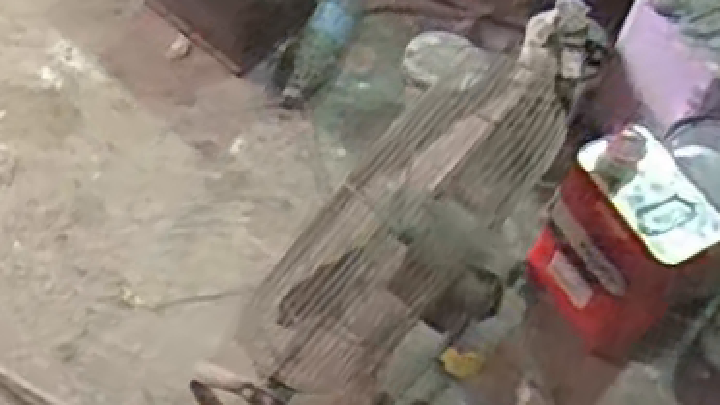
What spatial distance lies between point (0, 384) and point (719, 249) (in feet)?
2.781

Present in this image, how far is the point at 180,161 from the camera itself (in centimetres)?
148.7

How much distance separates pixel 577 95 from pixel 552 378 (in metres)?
0.369

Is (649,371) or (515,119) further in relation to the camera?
(649,371)

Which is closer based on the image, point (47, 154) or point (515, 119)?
point (515, 119)

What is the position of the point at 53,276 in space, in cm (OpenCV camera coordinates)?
(-38.4, 9.2, 137.5)

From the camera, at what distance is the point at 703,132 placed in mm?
1454

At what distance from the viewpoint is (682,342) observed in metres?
1.490

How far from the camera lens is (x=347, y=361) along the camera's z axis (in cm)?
128.8

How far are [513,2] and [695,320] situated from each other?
0.569m

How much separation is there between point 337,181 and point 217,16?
28.0 centimetres

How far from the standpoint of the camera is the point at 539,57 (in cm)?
153.0

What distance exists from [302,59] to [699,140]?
1.732 feet

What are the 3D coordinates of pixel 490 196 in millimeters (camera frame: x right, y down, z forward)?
(160, -8, 1403)

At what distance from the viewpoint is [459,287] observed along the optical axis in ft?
3.916

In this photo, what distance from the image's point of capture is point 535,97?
1258mm

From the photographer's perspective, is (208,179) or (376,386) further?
(208,179)

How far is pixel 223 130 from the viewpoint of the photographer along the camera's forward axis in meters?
1.509

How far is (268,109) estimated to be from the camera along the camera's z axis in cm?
153.5

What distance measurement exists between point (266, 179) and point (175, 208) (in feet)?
0.426

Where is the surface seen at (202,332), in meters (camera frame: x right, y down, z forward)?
(-0.193, 0.158, 1.356)
